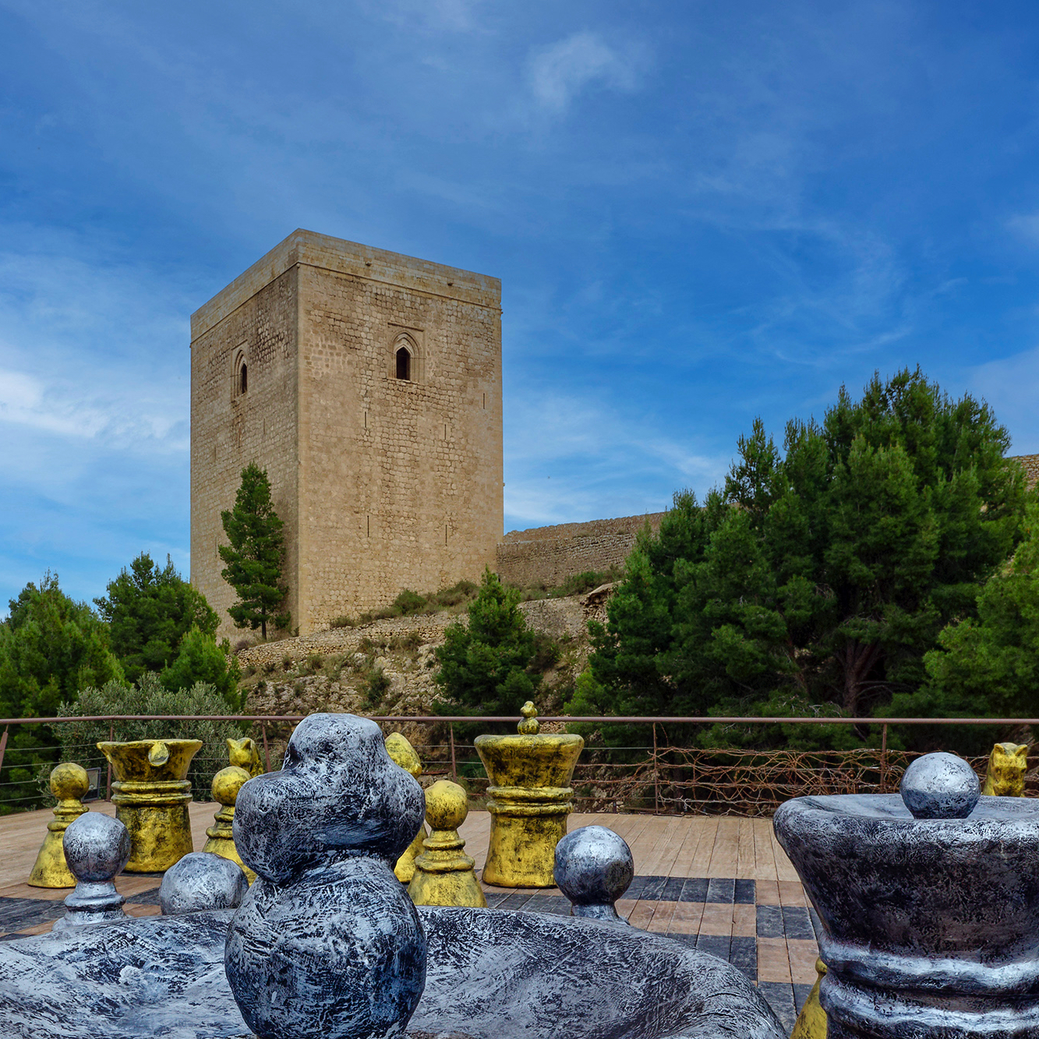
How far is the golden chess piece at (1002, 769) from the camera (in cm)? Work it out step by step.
Edges: (1006, 742), (1006, 796)
True span ~ 16.8 cm
Span in pixels = 796 - 742 = 54 px
Focal length ~ 950 px
Distance = focal length * true span / span in pixels = 950 * 16.8 / 54 = 295.6 cm
